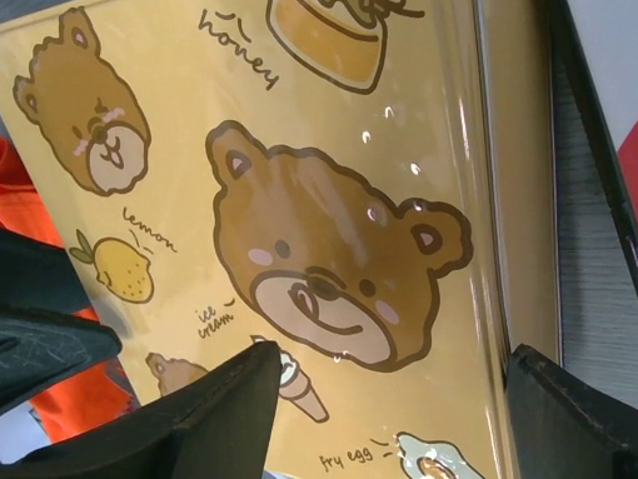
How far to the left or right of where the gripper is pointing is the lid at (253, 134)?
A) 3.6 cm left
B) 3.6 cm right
A) 3.6 cm left
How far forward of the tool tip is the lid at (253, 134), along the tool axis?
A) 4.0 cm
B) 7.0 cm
A) 4.0 cm
